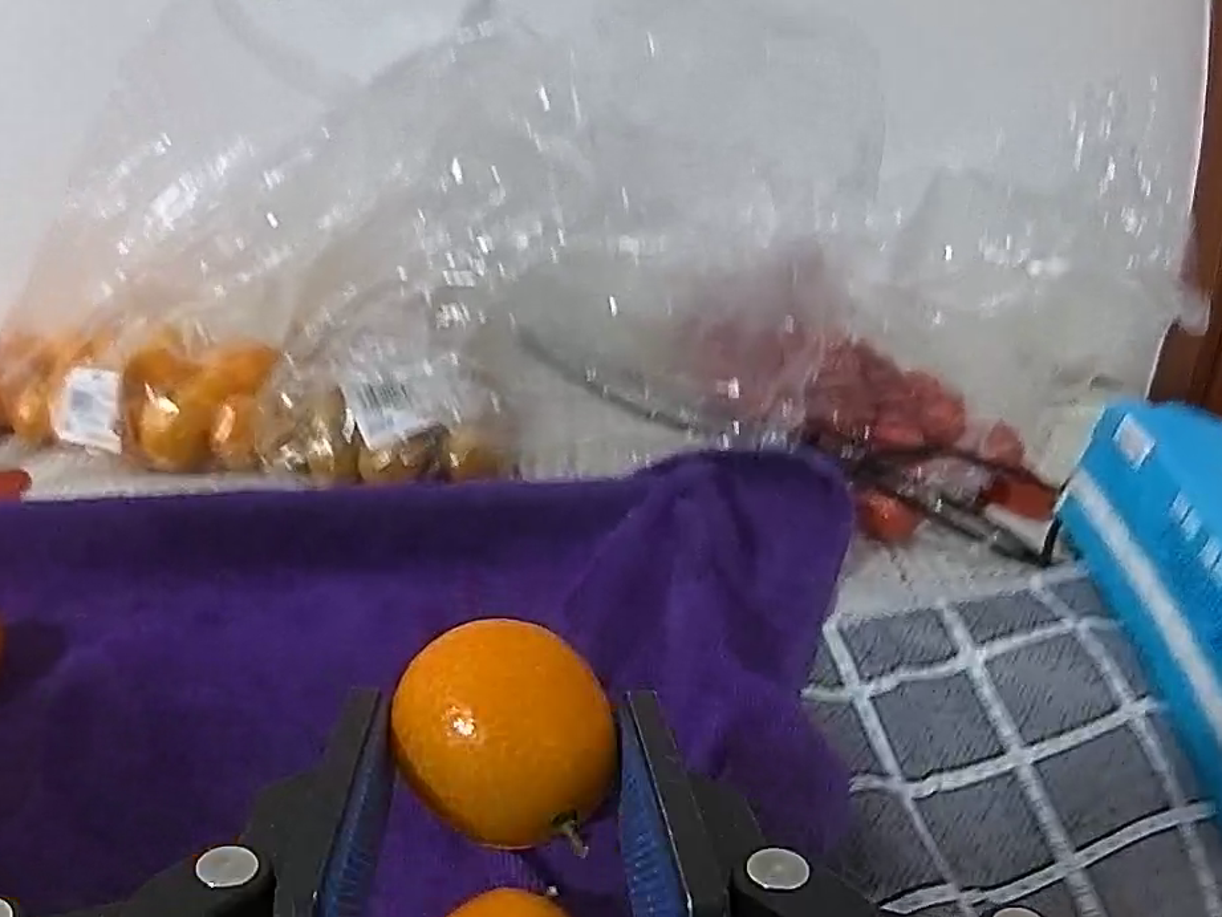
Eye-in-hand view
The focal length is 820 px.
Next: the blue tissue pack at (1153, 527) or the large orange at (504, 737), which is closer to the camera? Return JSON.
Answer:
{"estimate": "large orange"}
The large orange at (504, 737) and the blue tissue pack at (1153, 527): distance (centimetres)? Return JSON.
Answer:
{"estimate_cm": 23.4}
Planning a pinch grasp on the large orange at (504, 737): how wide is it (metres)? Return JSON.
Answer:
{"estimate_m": 0.028}
